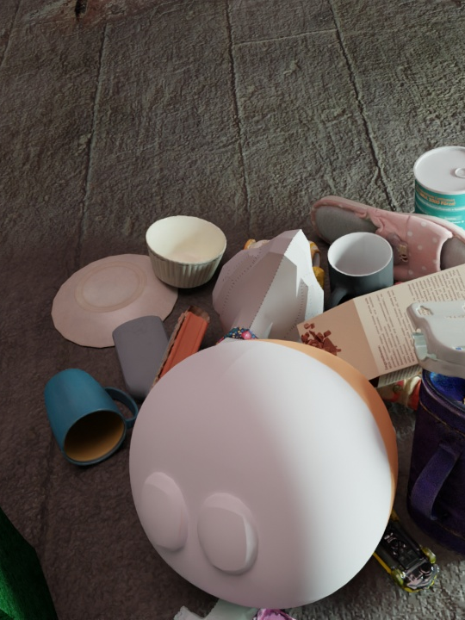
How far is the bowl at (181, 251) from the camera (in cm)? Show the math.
Endpoints: (146, 244), (226, 244)
Physical size: about 11.7 cm
Apparent size = 226 - 146 = 80 px
Focal length: about 790 px
Depth = focal length * physical size / apparent size = 790 * 11.7 / 80 = 115.5 cm
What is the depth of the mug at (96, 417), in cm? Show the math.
Endpoints: (81, 369), (81, 466)
Physical size: about 12.1 cm
Apparent size = 466 - 369 = 97 px
Depth = focal length * physical size / apparent size = 790 * 12.1 / 97 = 98.5 cm
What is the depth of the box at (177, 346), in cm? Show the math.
Endpoints: (183, 312), (153, 386)
Physical size: about 10.0 cm
Apparent size = sqrt((183 - 153)^2 + (386 - 312)^2) = 80 px
Depth = focal length * physical size / apparent size = 790 * 10.0 / 80 = 98.8 cm
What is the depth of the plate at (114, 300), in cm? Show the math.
Endpoints: (55, 328), (155, 276)
Physical size: about 16.6 cm
Apparent size = sqrt((155 - 55)^2 + (328 - 276)^2) = 113 px
Depth = focal length * physical size / apparent size = 790 * 16.6 / 113 = 116.1 cm
